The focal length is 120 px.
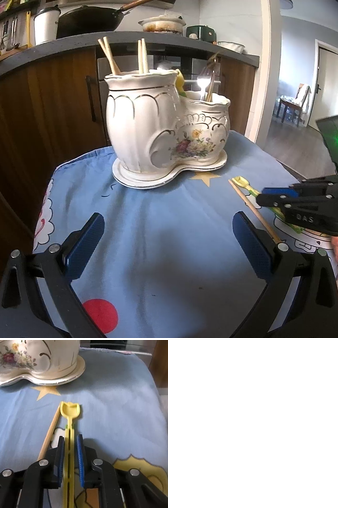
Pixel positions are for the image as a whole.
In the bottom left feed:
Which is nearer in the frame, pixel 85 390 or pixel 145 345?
pixel 85 390

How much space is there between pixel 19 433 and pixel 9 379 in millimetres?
95

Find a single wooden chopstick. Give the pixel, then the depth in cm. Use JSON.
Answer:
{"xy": [50, 433], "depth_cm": 13.4}

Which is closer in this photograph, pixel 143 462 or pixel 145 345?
pixel 143 462

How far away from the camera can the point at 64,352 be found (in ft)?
0.404

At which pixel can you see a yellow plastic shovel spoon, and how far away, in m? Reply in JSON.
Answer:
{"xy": [70, 418], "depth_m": 0.143}

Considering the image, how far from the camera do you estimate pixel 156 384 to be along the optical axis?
30.09 inches

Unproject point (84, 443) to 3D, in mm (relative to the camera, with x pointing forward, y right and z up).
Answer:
(131, 1, -22)

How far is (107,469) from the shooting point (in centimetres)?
7.8

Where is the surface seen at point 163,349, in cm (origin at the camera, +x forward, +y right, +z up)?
(49.4, 50.2, 42.2)

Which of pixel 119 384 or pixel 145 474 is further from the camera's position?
pixel 119 384

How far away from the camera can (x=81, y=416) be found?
0.149m

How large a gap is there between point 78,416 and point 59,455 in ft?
0.228

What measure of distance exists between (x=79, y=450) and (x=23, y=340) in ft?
0.432

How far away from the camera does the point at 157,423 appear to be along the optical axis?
143 mm

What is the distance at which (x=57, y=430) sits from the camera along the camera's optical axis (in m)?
0.139

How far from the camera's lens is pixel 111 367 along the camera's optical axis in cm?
20.1

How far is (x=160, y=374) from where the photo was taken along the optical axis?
0.675 metres

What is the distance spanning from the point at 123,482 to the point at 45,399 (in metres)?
0.145
